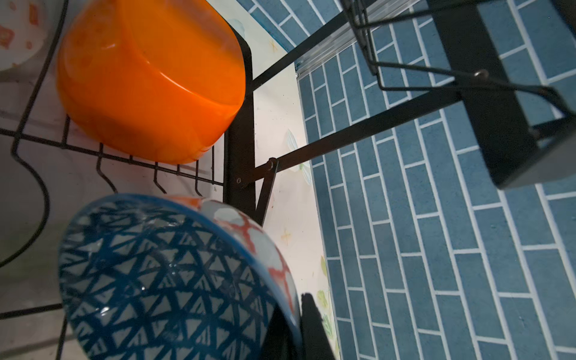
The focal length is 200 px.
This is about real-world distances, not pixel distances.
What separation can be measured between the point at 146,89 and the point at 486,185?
0.449 metres

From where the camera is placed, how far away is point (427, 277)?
1.191 feet

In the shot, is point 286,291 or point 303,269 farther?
point 303,269

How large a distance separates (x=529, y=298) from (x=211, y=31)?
49.4cm

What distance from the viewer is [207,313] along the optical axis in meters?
0.129

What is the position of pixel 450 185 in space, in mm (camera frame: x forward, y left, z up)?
(353, -274, 4)

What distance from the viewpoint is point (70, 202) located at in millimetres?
143

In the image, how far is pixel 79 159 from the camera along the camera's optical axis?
6.00 inches

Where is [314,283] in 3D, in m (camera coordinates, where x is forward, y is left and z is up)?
(0.367, -0.039, -0.162)

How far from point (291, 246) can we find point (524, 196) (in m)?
0.357

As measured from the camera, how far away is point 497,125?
93 mm

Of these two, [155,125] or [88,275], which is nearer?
[88,275]

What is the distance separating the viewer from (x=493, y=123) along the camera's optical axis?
9.4 centimetres

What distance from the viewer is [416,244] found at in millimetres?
377

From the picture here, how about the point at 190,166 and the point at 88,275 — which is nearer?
the point at 88,275

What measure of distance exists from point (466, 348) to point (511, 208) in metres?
0.220

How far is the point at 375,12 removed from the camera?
0.430m

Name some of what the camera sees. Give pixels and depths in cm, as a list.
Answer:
- blue-patterned bowl (162, 280): 12.5 cm
- orange bowl (149, 81): 11.7 cm
